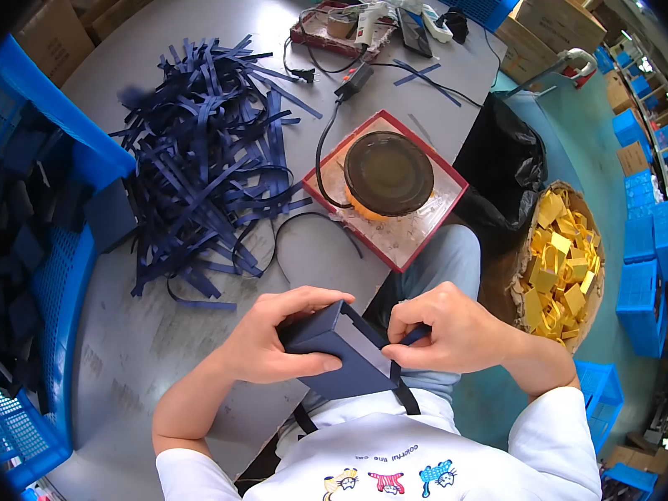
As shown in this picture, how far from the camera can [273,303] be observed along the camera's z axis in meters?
0.201

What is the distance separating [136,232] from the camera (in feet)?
1.048

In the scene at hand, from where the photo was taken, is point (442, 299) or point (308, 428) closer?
point (442, 299)

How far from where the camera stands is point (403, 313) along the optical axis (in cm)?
20.4

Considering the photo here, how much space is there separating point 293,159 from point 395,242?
200mm

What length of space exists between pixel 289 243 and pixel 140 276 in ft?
0.798

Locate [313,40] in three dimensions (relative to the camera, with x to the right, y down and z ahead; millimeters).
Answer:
(-44, -419, 387)

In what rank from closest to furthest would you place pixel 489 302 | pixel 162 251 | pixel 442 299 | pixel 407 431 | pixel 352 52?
pixel 442 299, pixel 407 431, pixel 162 251, pixel 352 52, pixel 489 302

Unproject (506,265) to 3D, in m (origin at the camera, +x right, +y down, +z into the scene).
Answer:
(0.563, 0.048, 0.713)

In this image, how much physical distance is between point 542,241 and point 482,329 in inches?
31.15

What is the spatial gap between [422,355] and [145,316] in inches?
15.33

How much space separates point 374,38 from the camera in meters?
0.436

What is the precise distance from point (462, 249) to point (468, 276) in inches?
2.03

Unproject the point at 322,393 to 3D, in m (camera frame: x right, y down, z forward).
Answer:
(-0.013, 0.145, 0.235)

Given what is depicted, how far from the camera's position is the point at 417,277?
51.3cm

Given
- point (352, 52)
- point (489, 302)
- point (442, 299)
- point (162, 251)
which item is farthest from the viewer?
point (489, 302)

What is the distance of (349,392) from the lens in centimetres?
22.2

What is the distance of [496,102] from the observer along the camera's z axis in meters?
0.702

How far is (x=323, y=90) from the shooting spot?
0.404 metres

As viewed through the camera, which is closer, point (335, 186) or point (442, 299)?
point (442, 299)

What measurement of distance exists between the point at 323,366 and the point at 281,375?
0.036 m

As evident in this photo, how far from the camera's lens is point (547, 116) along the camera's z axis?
1187 millimetres
